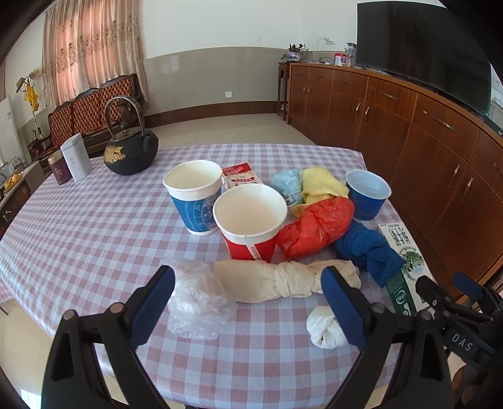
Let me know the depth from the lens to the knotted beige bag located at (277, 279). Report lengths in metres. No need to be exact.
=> 0.17 m
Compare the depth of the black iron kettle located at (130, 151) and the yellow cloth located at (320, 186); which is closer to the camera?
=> the yellow cloth
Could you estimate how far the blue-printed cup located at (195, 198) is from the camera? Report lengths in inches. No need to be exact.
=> 8 in
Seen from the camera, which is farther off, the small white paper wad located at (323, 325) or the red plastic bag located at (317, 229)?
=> the red plastic bag
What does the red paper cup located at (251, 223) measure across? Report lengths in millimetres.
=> 60 mm
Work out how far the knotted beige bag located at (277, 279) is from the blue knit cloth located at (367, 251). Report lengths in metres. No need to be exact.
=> 0.10 m
